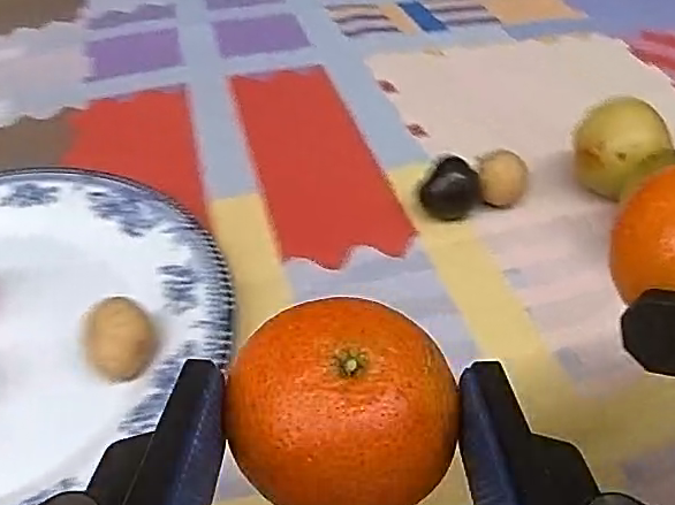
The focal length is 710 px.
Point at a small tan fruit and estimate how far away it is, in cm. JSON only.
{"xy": [115, 334], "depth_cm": 23.4}
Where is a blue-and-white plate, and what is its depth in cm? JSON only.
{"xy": [58, 240], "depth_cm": 30.0}
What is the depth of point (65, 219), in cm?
30.9
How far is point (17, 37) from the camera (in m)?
0.500
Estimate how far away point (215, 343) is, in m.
0.243
